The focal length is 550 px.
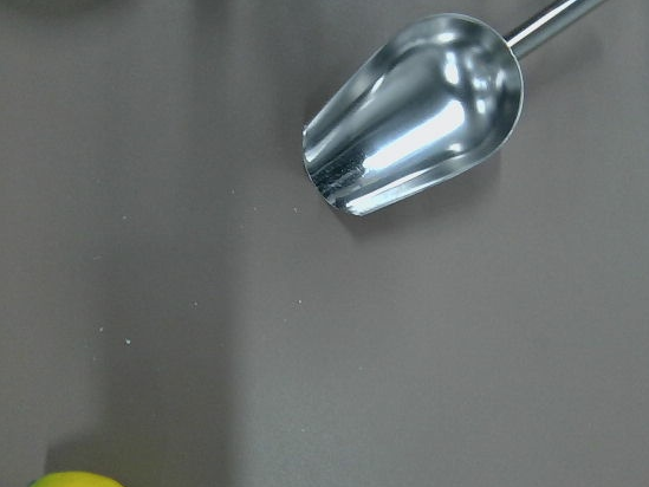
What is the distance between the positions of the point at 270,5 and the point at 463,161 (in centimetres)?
17.1

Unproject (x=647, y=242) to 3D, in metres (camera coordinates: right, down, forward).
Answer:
(0.228, 0.000, 0.379)

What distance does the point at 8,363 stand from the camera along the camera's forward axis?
370mm

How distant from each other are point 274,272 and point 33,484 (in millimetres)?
195

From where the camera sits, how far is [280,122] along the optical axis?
0.376m

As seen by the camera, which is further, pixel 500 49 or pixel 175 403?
pixel 175 403

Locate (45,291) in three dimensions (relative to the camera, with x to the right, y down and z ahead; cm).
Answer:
(-18.6, 3.2, 37.1)

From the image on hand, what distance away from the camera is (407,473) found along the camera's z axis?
37.4cm

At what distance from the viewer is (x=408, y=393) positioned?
375 mm

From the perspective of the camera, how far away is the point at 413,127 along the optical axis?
355mm

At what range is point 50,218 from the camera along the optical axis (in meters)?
0.371

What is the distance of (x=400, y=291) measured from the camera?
376 millimetres

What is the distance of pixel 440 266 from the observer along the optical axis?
376 mm

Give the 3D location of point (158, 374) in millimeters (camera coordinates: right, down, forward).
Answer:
(-111, 88, 372)

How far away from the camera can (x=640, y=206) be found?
0.379 meters

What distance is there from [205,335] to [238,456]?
8.5 centimetres

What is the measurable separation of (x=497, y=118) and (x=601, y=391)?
0.204 meters

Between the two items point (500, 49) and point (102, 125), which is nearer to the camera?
point (500, 49)

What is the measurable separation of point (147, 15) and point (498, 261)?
0.964 feet

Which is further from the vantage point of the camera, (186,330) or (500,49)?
(186,330)

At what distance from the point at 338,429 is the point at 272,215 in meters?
0.153
